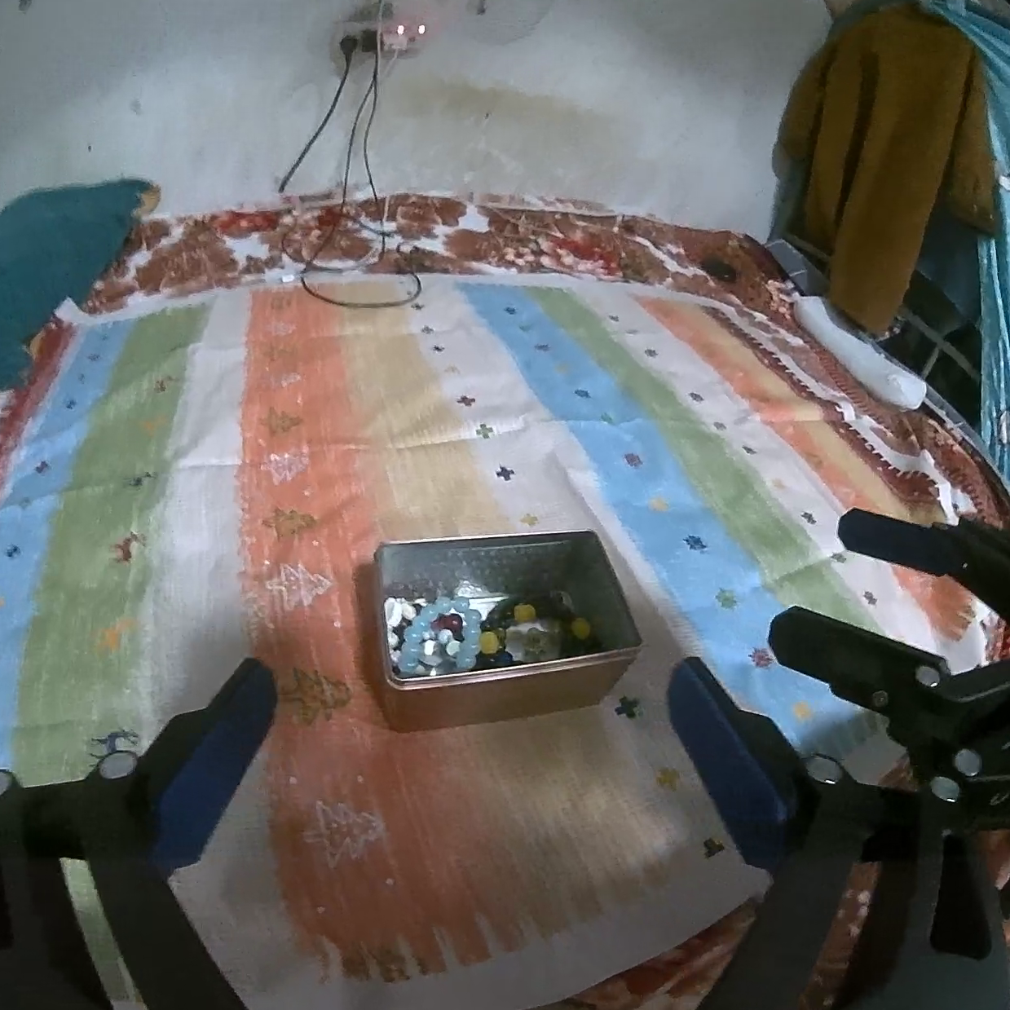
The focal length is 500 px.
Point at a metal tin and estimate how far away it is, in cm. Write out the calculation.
Pixel: (509, 565)
Opposite edges: (497, 535), (513, 717)
Size in pixels = √((513 − 497)² + (717 − 535)²) = 183 px
Real size ≈ 11.0 cm
Distance from the camera = focal length × real size / size in pixels = 500 × 11.0 / 183 = 30.1 cm
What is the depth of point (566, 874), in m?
0.217
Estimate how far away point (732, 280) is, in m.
0.983
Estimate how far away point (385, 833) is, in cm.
22.7
